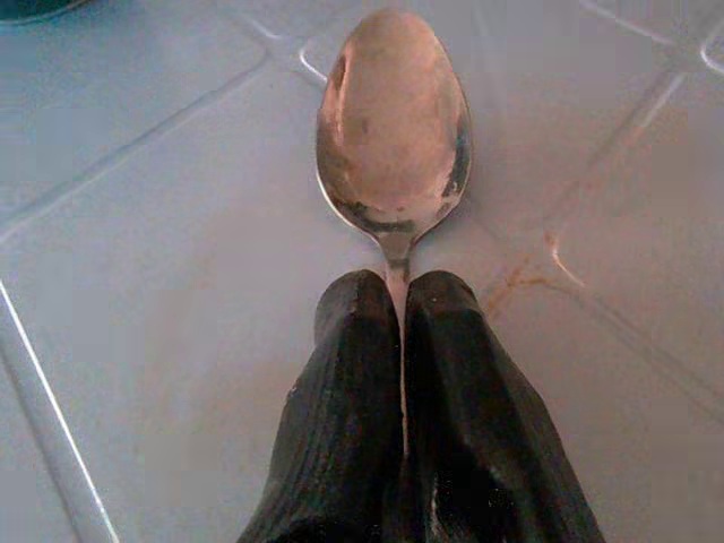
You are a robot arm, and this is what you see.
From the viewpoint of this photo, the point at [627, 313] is 10.8 centimetres away.
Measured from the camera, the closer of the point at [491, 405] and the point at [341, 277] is the point at [491, 405].
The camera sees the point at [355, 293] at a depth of 8.5 centimetres.
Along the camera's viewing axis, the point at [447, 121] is 11.5 centimetres out.
